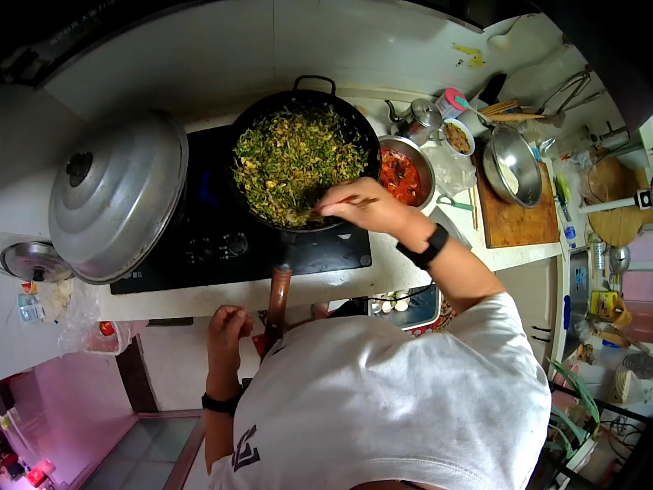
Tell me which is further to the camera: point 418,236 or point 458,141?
point 458,141

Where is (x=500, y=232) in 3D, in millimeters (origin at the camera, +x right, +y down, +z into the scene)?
(591, -53, 701)

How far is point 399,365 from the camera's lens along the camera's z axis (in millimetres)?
215

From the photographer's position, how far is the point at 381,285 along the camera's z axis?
0.647 metres

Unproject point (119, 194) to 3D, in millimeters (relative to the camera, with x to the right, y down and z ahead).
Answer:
(-321, -88, 288)

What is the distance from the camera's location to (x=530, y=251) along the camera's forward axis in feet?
2.478

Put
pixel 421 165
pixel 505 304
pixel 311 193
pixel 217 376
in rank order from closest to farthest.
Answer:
1. pixel 505 304
2. pixel 217 376
3. pixel 311 193
4. pixel 421 165

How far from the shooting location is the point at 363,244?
2.105 feet

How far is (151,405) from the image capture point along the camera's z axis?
1112 millimetres

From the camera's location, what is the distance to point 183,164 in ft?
1.220

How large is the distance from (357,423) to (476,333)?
0.177 m

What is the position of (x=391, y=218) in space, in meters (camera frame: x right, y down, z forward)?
(0.094, -0.038, 0.354)

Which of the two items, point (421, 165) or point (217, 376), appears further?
point (421, 165)

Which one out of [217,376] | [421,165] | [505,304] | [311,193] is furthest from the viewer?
[421,165]

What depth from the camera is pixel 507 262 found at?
730 mm

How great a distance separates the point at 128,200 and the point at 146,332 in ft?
4.775

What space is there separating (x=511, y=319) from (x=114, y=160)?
2.106 feet

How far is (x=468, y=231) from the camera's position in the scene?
702 millimetres

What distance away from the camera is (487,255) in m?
0.716

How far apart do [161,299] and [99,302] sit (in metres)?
0.236

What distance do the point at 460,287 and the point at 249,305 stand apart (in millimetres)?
474

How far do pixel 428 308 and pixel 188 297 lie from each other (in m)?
0.726

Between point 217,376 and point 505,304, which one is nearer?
point 505,304
